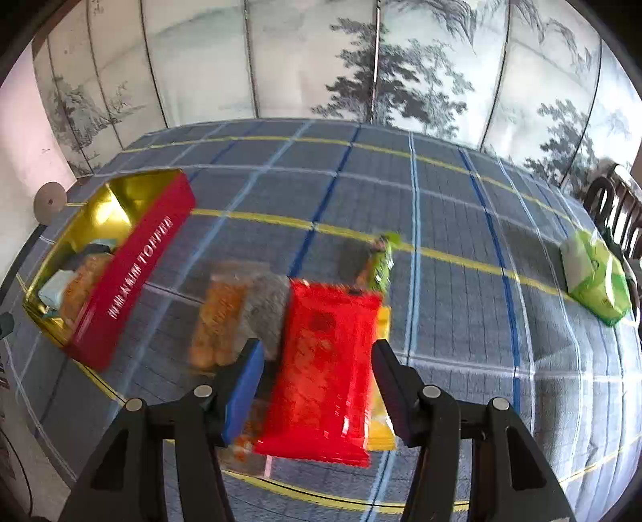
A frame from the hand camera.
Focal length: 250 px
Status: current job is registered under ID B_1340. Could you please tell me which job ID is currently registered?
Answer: B_1340
how far between the red packet at (325, 361) and the surface at (506, 334)
I need it in cm. Reply in plain English.
Answer: approx 16.6 centimeters
Tell me the distance between the camera and the surface at (340, 294). I need it in cm. Reply in plain English.
Answer: 15.4 centimeters from the camera.
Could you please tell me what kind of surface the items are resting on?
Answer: A table with a plaid cloth
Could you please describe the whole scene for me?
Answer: Several packaged items, including a shiny red packet, lie on a table covered with a plaid cloth, next to an open red and gold box holding more packages. Two black gripper fingers reach in from the bottom, and a green package sits to the right. Behind the table are pale panels painted with trees and landscapes.
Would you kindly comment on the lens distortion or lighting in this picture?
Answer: The view is evenly lit and strongly curved, as if taken through a wide-angle fisheye lens.
What's the difference between how far the surface at (413, 154) is and how far the surface at (282, 203) is from the camera? I need it in cm. Reply in plain English.
Answer: Just about 8.3 centimeters.
